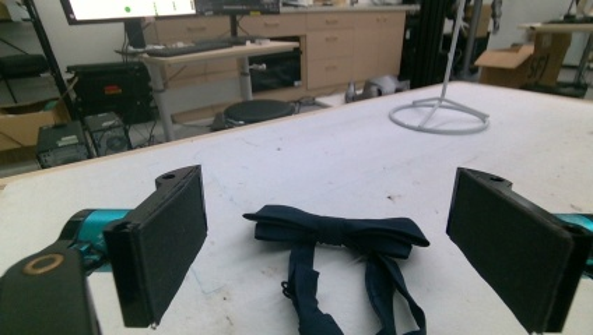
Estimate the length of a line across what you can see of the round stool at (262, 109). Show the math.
Physical size ≈ 30.4 cm
Edges: (224, 116), (291, 104)
Size in the image = sqrt((291 - 224)^2 + (116 - 104)^2) = 68 px
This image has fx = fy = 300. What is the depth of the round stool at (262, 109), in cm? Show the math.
Depth = focal length * physical size / size in the image = 300 * 30.4 / 68 = 134.1 cm
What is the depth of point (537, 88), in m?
1.948
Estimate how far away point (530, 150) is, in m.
0.347
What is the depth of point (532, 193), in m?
0.267
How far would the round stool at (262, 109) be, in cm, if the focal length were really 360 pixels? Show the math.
Depth = focal length * physical size / size in the image = 360 * 30.4 / 68 = 160.9 cm
